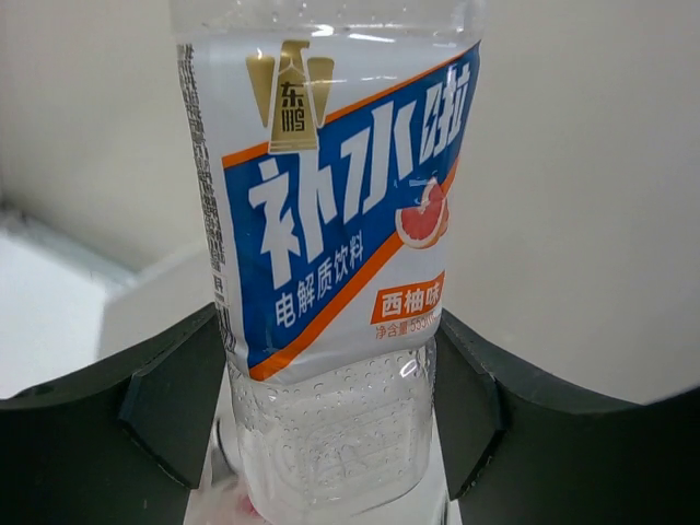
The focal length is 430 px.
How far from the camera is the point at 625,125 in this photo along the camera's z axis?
34.9cm

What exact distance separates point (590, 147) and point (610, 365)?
0.994 ft

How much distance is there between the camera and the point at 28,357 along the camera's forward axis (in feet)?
1.475

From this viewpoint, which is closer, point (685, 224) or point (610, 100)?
point (610, 100)

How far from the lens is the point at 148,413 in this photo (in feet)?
0.296

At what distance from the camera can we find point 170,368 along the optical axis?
10.1cm

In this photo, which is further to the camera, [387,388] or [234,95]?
[387,388]

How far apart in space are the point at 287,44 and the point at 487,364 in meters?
0.073

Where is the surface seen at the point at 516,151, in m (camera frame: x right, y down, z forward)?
(0.165, -0.109, 0.403)

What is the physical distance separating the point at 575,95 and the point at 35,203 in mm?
663

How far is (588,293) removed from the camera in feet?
1.573

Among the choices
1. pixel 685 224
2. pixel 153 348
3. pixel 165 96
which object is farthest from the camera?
pixel 165 96

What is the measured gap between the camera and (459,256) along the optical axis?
494 mm

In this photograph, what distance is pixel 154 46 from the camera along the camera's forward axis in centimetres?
42.8

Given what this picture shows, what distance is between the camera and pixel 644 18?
293mm

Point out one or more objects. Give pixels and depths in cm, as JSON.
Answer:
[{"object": "bottle", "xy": [328, 273], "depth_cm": 9.2}]

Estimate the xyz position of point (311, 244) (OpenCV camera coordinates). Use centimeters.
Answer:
(-0.6, -0.5, 8.8)

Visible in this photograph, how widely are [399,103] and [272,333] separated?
2.15 inches
